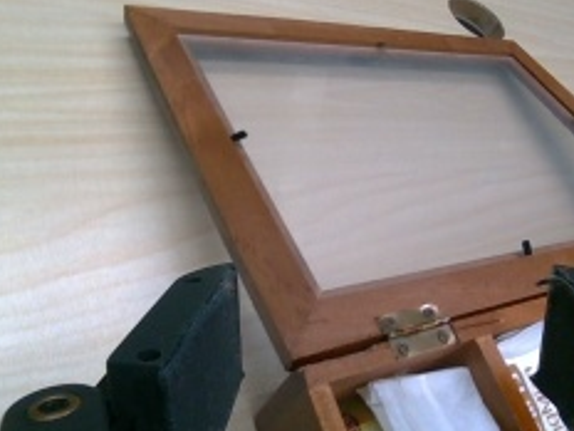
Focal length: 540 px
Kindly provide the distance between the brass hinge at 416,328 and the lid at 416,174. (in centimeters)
Measured in 3D, the distance from the brass hinge at 416,328 to the lid at 416,174 is 13.6 cm.

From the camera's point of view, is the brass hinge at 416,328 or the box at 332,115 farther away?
Seen from the camera, of the box at 332,115 and the brass hinge at 416,328 the further one is the box.

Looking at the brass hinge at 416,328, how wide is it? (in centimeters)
Width-wise, the brass hinge at 416,328 comes in at 1.4 cm.

